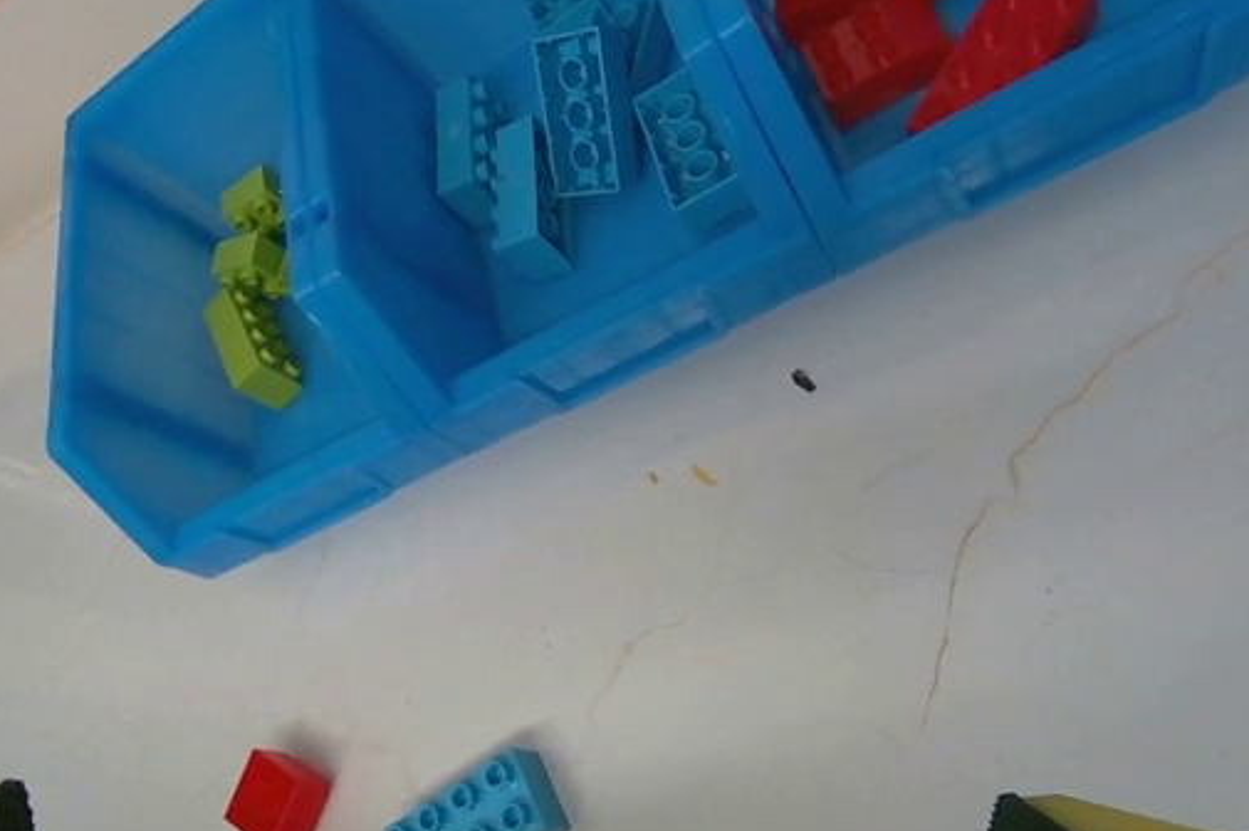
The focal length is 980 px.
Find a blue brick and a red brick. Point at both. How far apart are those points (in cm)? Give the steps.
Blue brick: pixel (478, 827), depth ≈ 33.8 cm
Red brick: pixel (278, 800), depth ≈ 39.5 cm
Gap in the image plane ≈ 8.3 cm
Depth gap = 39.5 - 33.8 = 5.7 cm
Total distance = √(gap in the image plane² + depth gap²) = √(8.3² + 5.7²) = 10.1 cm
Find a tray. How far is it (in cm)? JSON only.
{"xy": [154, 488], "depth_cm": 43.2}
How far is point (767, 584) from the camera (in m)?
0.33
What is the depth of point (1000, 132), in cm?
28.1
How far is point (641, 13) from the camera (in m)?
0.42
